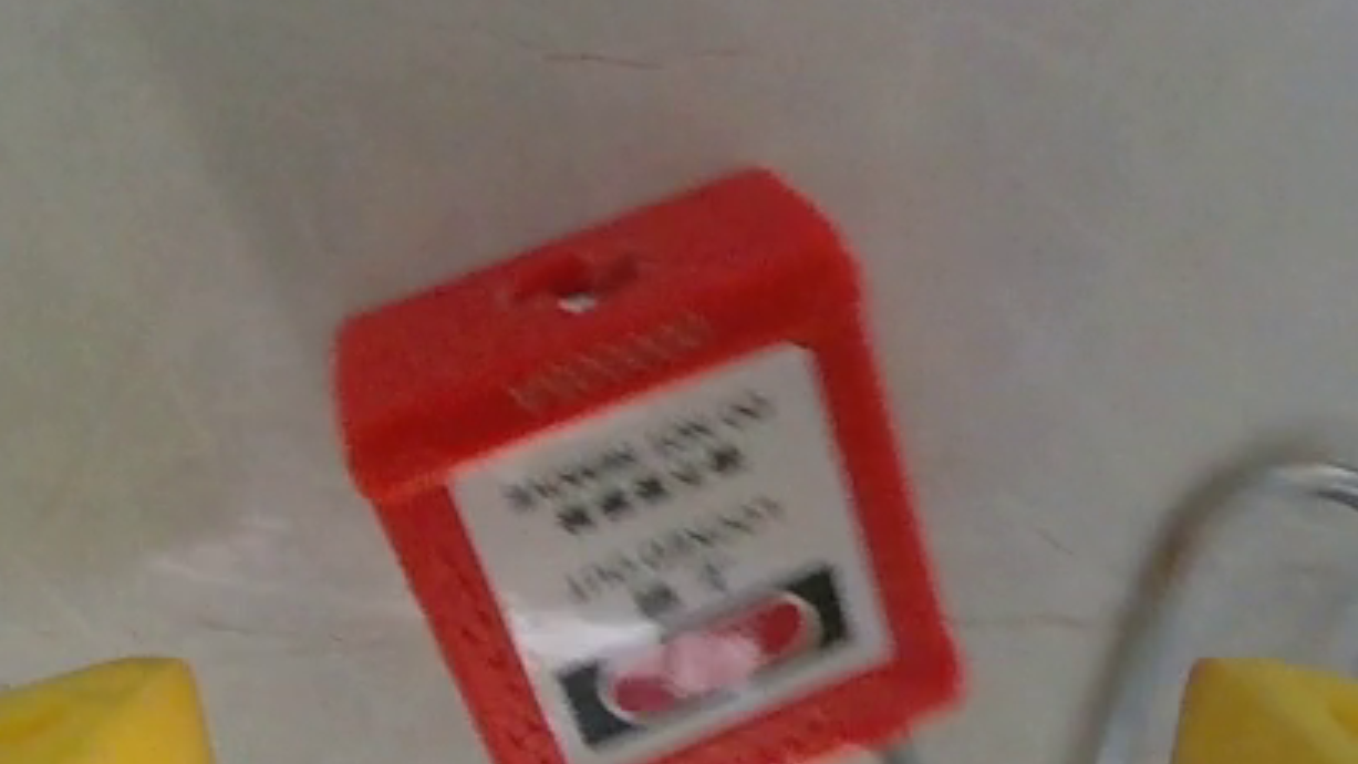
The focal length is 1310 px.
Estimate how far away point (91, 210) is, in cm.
9.8
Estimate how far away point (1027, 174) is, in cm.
11.7
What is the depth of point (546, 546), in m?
0.093
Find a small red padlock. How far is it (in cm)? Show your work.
Location: (622, 456)
Opposite edges: (473, 713), (920, 543)
Apparent size = sqrt((920 - 473)**2 + (713 - 543)**2) = 478 px
Actual size ~ 3.6 cm
Depth = focal length * actual size / apparent size = 1310 * 3.6 / 478 = 9.9 cm
